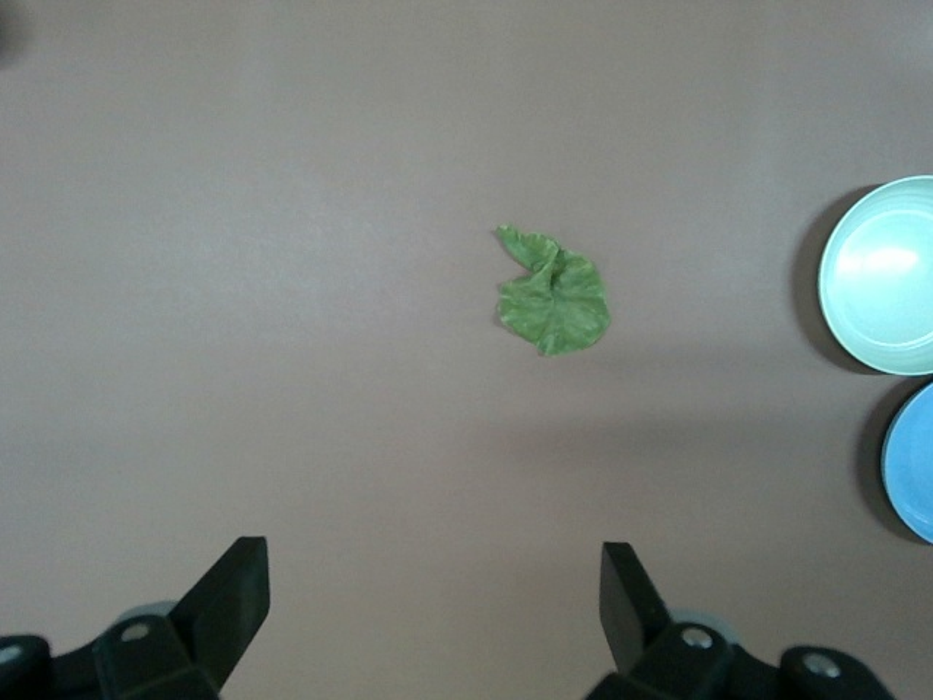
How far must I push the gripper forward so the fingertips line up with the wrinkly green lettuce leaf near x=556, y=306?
42.4 cm.
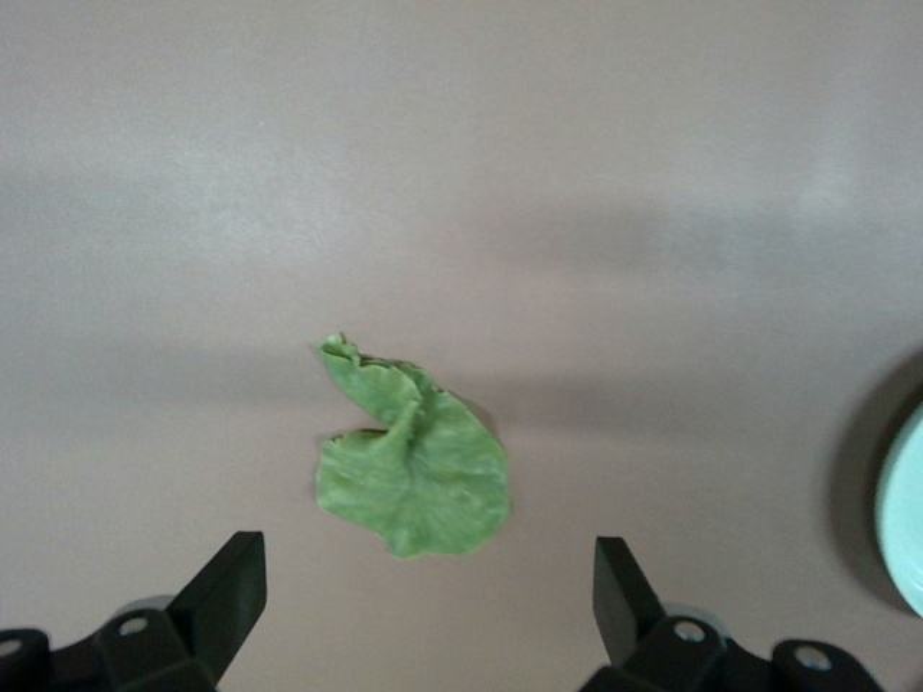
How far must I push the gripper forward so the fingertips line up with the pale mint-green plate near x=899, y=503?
15.7 cm.
